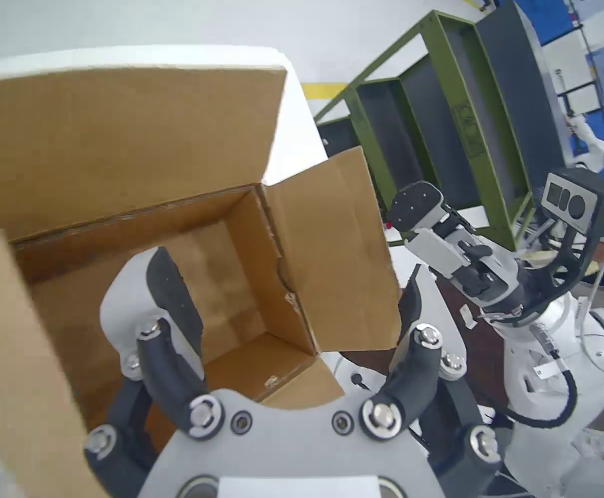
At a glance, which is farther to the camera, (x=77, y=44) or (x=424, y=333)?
(x=77, y=44)

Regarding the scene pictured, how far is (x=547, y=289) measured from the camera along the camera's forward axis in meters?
0.211

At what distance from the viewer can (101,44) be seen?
81.2cm

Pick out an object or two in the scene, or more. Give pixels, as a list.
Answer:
- box (135, 153)

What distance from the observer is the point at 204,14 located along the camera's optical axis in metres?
1.055

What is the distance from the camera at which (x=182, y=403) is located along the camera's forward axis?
0.205 ft

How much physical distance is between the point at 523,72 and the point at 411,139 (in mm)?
482

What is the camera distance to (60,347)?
10.88 inches

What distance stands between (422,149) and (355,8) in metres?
1.474

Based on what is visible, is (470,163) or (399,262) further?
(399,262)

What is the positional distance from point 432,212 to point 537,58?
1.213m

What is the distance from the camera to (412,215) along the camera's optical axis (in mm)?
265

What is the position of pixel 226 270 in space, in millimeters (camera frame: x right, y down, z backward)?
(-126, 37, -396)

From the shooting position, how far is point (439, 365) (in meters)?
0.077

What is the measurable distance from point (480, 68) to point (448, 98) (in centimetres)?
34.2

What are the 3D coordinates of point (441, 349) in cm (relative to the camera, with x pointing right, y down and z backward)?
(4.8, 3.4, -8.0)

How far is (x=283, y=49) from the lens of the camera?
1.298m

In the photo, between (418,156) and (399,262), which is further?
(399,262)
